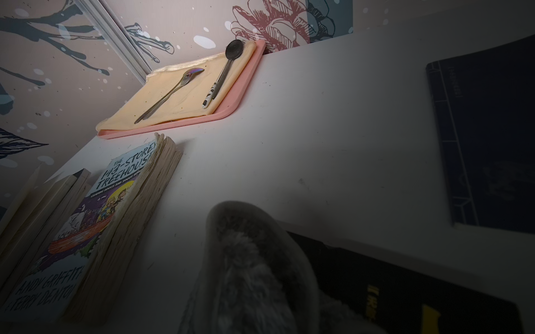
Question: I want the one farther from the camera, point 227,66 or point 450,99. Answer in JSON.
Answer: {"result": "point 227,66"}

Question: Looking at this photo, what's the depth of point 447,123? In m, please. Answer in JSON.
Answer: {"result_m": 0.149}

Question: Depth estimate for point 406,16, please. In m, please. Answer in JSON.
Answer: {"result_m": 0.299}

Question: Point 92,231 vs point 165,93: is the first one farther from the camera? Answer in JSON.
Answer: {"result": false}

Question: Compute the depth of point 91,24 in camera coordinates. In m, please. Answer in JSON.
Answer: {"result_m": 0.503}

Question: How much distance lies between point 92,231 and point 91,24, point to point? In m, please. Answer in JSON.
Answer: {"result_m": 0.598}

